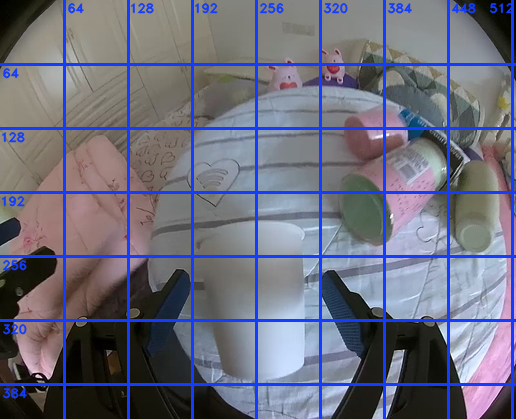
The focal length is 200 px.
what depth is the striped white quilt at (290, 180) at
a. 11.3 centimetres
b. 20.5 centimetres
b
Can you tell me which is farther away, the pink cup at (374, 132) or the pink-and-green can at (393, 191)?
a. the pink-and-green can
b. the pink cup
b
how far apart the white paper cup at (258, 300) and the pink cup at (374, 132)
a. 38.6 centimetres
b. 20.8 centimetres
b
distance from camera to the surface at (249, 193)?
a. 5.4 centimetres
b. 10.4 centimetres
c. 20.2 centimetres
c
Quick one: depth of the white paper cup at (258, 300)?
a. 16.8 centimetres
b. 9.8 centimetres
b
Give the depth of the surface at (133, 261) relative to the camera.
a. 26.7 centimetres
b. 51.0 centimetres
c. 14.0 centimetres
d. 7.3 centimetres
b
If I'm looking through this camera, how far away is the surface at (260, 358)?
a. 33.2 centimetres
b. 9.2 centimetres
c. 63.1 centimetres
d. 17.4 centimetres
b
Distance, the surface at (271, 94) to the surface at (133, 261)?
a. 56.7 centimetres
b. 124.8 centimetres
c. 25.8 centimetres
a
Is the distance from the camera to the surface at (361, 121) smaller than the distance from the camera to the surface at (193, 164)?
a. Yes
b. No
a
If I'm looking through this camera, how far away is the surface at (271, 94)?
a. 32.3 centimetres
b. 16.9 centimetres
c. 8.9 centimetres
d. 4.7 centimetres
a
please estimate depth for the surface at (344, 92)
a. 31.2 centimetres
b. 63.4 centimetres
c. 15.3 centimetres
a
